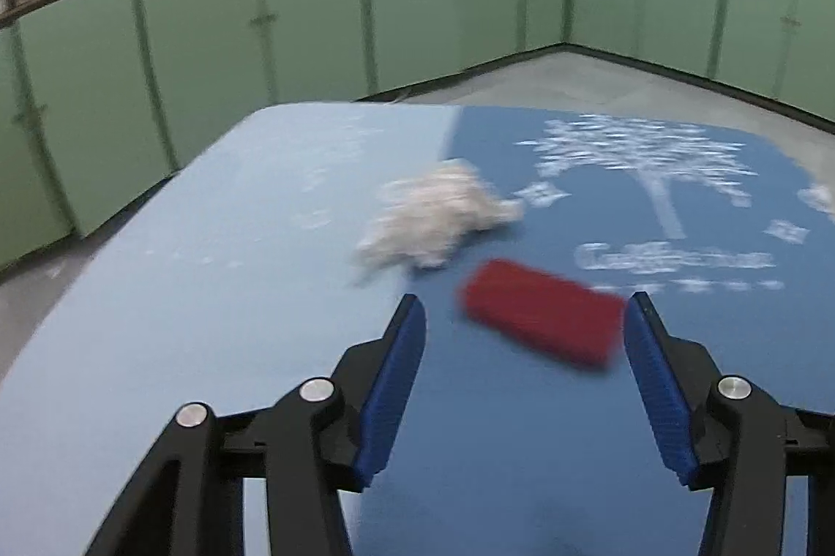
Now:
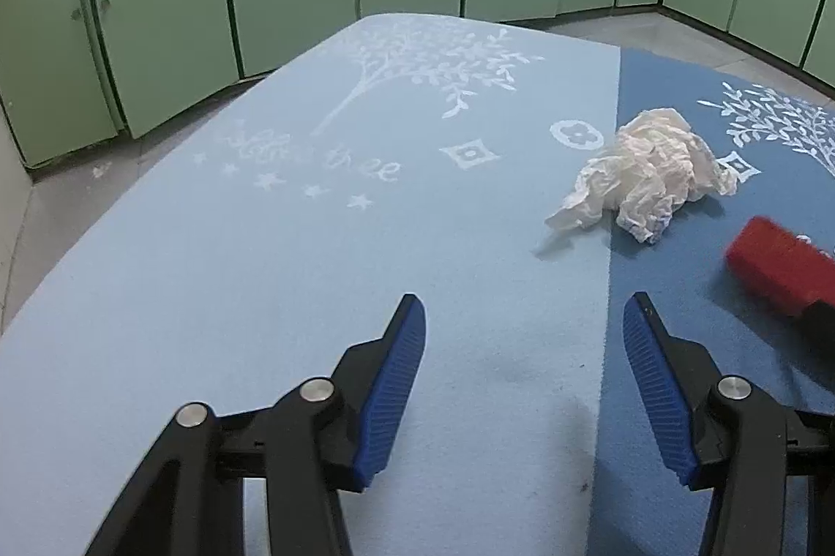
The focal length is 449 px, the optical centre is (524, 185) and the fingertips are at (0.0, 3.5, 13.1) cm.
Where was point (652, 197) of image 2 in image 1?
[431, 232]
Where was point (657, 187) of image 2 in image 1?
[435, 224]
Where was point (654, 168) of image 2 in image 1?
[429, 210]
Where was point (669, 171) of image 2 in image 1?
[443, 210]
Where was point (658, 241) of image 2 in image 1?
[449, 264]
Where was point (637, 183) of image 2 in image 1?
[416, 223]
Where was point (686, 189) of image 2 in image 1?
[468, 221]
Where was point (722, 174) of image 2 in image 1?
[507, 204]
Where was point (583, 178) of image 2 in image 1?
[380, 225]
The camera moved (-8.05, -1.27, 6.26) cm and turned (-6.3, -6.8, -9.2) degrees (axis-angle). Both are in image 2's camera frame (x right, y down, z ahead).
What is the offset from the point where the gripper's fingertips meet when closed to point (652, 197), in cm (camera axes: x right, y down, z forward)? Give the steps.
Same point in image 1: (431, 232)
Lens distortion: small
With the camera's turn undone = (431, 232) rotated by (6.3, 6.8, 9.2) degrees = (483, 171)
Shift in x = 483 - 652 = -169 px
Pixels from centre = 483 - 524 = -41 px
Depth = (focal length * move right - pixels from centre * move ahead) / shift = (449 * (-8.05) - (-41) * 6.26) / (-169) = (-3614.45 - (-256.66)) / (-169) = -3357.79 / (-169) = 19.9 cm
Right of the camera: about 5.8 cm
Down from the camera: about 0.5 cm
From the fingertips = (right, down, depth) - fingertips = (5.8, 0.5, 19.9) - (0.0, 3.5, 13.1) = (5.8, -3.0, 6.8) cm
Between the fingers? no
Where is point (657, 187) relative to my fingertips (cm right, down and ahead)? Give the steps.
Same point in image 1: (435, 224)
Lens distortion: small
With the camera's turn undone = (435, 224) rotated by (6.3, 6.8, 9.2) degrees = (488, 164)
Shift in x = 488 - 657 = -169 px
Pixels from centre = 488 - 524 = -36 px
Depth = (focal length * move right - pixels from centre * move ahead) / shift = (449 * (-8.05) - (-36) * 6.26) / (-169) = (-3614.45 - (-225.36)) / (-169) = -3389.09 / (-169) = 20.1 cm
Right of the camera: about 6.1 cm
Down from the camera: about 0.1 cm
From the fingertips = (right, down, depth) - fingertips = (6.1, 0.1, 20.1) - (0.0, 3.5, 13.1) = (6.1, -3.4, 7.0) cm
Between the fingers? no
